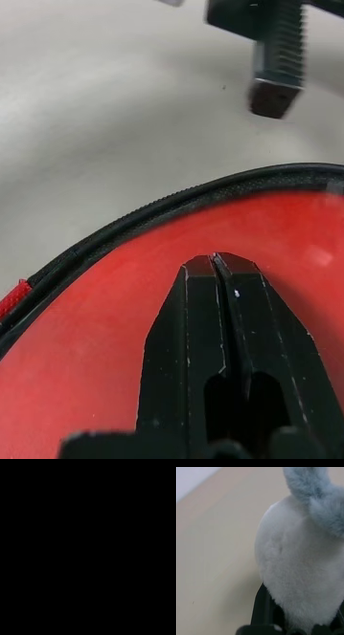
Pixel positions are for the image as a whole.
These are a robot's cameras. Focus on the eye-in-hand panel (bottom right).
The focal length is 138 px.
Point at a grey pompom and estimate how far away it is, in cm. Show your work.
Location: (307, 572)
Edge pixels: (284, 612), (330, 482)
Span in the image = √((330 − 284)² + (612 − 482)²) = 138 px
Actual span ≈ 6.1 cm
Distance = focal length × actual span ÷ span in the image = 138 × 6.1 ÷ 138 = 6.1 cm
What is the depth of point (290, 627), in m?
0.062
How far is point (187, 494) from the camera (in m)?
0.412
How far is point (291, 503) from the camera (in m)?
0.067
